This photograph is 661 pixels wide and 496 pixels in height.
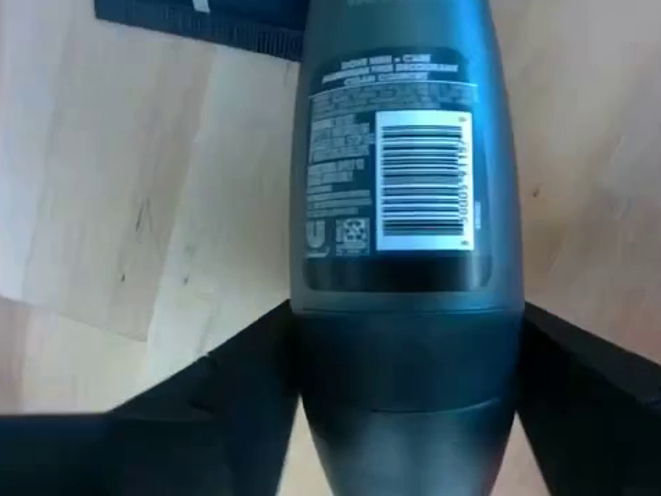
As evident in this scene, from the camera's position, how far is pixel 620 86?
91 millimetres

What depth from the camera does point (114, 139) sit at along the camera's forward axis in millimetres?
106

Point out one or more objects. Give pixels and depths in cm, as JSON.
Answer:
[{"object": "grey tube", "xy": [404, 164], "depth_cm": 7.4}]

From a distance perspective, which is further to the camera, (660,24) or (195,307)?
(195,307)

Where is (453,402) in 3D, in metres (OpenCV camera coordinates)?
(0.021, 0.026, 0.076)

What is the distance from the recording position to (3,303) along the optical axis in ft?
0.407

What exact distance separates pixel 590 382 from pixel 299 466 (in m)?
0.093

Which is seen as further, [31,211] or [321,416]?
[31,211]

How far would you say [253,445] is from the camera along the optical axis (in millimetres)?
69

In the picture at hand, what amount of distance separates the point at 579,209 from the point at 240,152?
79mm

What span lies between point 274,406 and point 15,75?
0.092 m

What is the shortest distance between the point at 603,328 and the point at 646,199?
34 millimetres

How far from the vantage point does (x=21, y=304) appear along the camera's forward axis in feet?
0.406

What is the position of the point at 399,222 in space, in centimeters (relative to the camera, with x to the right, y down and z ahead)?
(1.1, -0.4, 7.4)

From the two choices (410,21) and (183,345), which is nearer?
(410,21)

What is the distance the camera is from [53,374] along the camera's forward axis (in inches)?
5.14

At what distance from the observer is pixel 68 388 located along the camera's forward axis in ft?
0.432

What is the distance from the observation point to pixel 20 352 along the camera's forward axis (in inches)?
5.07
